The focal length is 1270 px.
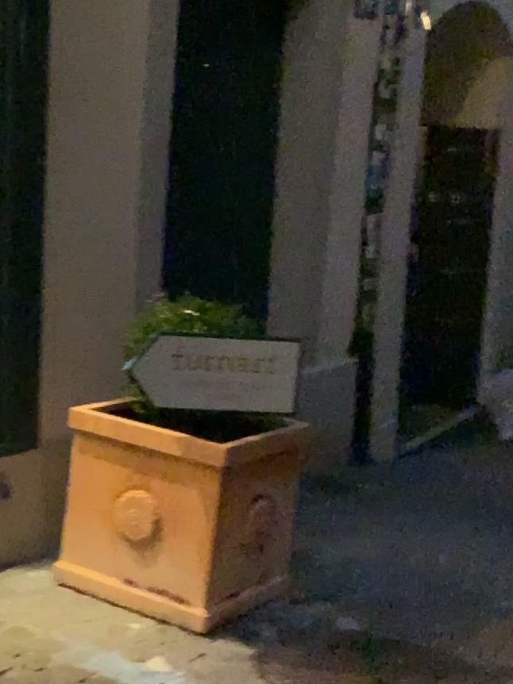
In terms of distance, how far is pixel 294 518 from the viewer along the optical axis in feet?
16.5

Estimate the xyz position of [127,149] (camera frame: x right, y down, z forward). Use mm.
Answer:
(-451, -676, 4407)

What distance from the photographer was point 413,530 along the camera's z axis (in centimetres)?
503

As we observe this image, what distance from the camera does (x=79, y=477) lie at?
3.87 m

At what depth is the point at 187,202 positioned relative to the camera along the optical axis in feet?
16.3

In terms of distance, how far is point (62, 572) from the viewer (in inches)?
154

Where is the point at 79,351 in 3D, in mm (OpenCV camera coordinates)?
(-611, 35, 4358)

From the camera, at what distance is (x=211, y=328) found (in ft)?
12.4

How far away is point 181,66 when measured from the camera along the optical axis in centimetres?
473

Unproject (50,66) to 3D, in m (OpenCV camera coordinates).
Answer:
(-0.66, -0.89, 4.02)

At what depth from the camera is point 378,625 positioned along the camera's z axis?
393cm

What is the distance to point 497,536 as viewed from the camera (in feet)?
16.6
